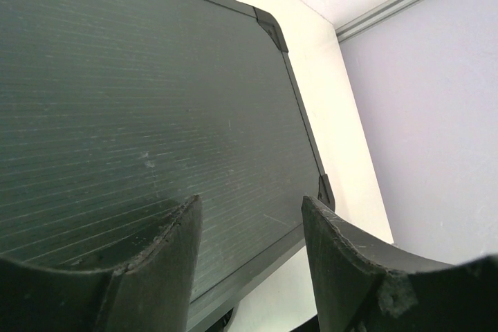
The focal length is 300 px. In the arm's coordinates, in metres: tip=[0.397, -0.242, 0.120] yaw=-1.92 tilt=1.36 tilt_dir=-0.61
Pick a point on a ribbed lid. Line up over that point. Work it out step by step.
Ribbed lid: pixel (133, 104)
Where the gripper would land: (201, 212)
Offset right in the picture ~ -0.050 m
Offset up in the picture ~ 0.050 m
Picture right, in the arm's axes = (cos(yaw), sin(yaw)) = (cos(-1.92), sin(-1.92)) = (-0.342, -0.940)
Picture up, in the arm's axes = (-sin(yaw), cos(yaw)) = (0.940, -0.342)
Move = offset right * picture right + offset up * picture up = -0.050 * (-0.342, -0.940) + 0.050 * (0.940, -0.342) = (0.064, 0.030) m
Goal = tip + move = (0.397, -0.242) + (0.064, 0.030) = (0.461, -0.212) m
Length of the move = sqrt(0.064**2 + 0.030**2) = 0.071 m
Lined up before the move (within 0.02 m)? 0.071 >= 0.02, so no
